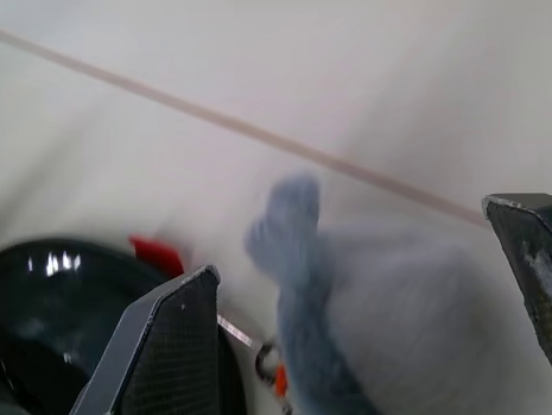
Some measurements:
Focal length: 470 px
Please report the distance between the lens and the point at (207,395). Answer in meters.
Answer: 0.085 m
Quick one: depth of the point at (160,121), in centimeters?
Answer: 24.0 cm
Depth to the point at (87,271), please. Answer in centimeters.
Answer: 20.1 cm
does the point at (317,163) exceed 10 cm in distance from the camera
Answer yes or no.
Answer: Yes
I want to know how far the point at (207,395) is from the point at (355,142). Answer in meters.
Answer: 0.164 m
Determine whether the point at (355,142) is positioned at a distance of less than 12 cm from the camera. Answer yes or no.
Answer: No
